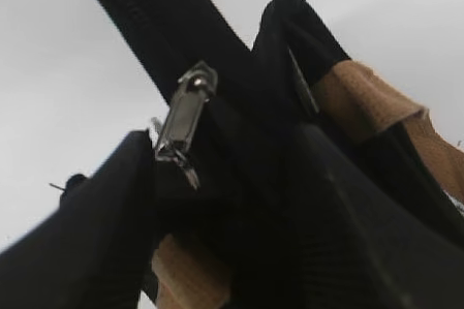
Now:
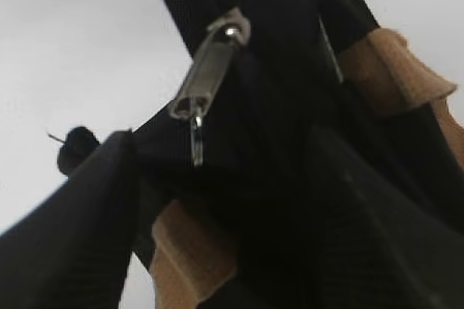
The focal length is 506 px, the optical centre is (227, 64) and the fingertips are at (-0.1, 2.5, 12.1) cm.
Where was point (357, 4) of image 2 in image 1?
[322, 40]
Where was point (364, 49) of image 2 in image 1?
[331, 81]
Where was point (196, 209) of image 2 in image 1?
[189, 237]
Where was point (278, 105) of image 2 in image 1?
[254, 138]
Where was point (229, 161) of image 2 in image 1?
[217, 195]
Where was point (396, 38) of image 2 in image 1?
[359, 69]
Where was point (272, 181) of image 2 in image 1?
[255, 207]
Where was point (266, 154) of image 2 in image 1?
[246, 183]
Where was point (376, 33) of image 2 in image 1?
[340, 66]
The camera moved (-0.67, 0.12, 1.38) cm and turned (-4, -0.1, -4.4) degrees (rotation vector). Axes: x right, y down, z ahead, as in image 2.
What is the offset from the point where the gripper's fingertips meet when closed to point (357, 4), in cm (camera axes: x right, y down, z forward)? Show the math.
In image 1: (322, 40)
Lens distortion: small
Without the rotation = (322, 40) rotated by (4, 0.1, 4.4) degrees = (326, 12)
Shift in x = 326 - 357 = -31 px
Pixels from centre = 326 - 227 = 99 px
Depth = (focal length * move right - pixels from centre * move ahead) / shift = (506 * (-0.67) - 99 * 1.38) / (-31) = (-339.02 - 136.62) / (-31) = -475.64 / (-31) = 15.3 cm
Right of the camera = (x - centre x) * depth / focal length = (357 - 227) * 15.3 / 506 = 3.9 cm
Down from the camera = (y - centre y) * depth / focal length = (4 - 64) * 15.3 / 506 = -1.8 cm
From the fingertips = (right, down, depth) - fingertips = (3.9, -1.8, 15.3) - (-0.1, 2.5, 12.1) = (4.0, -4.3, 3.2) cm
Would closing now pinch that exact spot? no
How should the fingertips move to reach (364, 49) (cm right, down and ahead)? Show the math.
In image 1: (331, 81)
Lens distortion: small
Without the rotation = (331, 81) rotated by (4, 0.1, 4.4) degrees = (332, 54)
Shift in x = 332 - 364 = -32 px
Pixels from centre = 332 - 227 = 105 px
Depth = (focal length * move right - pixels from centre * move ahead) / shift = (506 * (-0.67) - 105 * 1.38) / (-32) = (-339.02 - 144.9) / (-32) = -483.92 / (-32) = 15.1 cm
Right of the camera = (x - centre x) * depth / focal length = (364 - 227) * 15.1 / 506 = 4.1 cm
Down from the camera = (y - centre y) * depth / focal length = (49 - 64) * 15.1 / 506 = -0.4 cm
From the fingertips = (right, down, depth) - fingertips = (4.1, -0.4, 15.1) - (-0.1, 2.5, 12.1) = (4.2, -2.9, 3.0) cm
Would closing now pinch that exact spot? no
